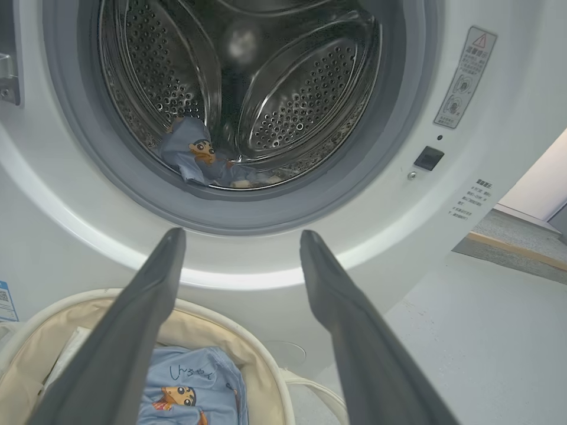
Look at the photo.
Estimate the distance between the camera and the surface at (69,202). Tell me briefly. 28cm from the camera.
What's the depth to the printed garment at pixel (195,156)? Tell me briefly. About 35cm.
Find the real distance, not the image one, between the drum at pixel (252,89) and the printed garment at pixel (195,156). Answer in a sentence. My estimate is 25cm.
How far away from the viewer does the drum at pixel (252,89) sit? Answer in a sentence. The depth is 54cm.
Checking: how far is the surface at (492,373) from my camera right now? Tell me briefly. 77cm.
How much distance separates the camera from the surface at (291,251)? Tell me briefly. 36cm.
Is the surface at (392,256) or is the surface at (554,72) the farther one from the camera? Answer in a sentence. The more distant is the surface at (392,256).
